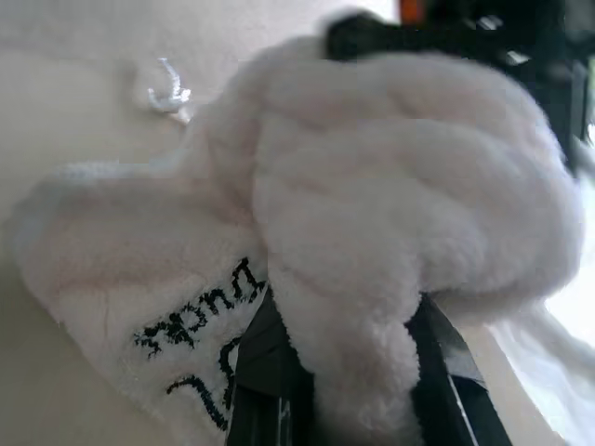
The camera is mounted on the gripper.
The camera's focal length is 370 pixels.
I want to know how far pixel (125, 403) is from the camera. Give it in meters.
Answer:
0.107 m
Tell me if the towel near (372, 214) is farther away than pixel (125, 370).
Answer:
Nope
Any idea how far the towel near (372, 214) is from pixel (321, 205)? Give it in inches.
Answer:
0.3 in
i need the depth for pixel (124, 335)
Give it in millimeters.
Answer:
95 mm
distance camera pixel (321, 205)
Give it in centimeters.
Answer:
6.1 cm
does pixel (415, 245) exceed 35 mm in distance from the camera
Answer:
Yep
